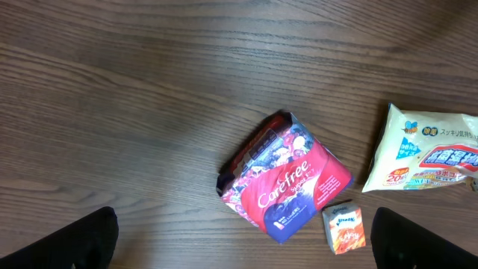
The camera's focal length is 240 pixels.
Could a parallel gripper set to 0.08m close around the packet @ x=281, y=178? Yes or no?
no

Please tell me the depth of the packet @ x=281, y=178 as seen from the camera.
10.9in

